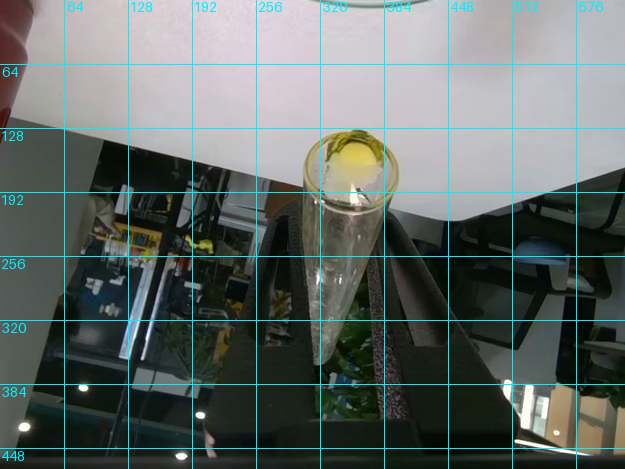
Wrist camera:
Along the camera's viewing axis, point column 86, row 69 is 30.4cm out.
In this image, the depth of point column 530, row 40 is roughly 17.6cm.
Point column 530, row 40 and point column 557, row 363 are 342.2cm apart.
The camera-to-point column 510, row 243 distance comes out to 194.2cm.
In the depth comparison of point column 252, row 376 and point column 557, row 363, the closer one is point column 252, row 376.
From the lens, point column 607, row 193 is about 195.5cm away.
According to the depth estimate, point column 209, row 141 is 40.6cm from the camera.
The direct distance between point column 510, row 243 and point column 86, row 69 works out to 196.4cm.
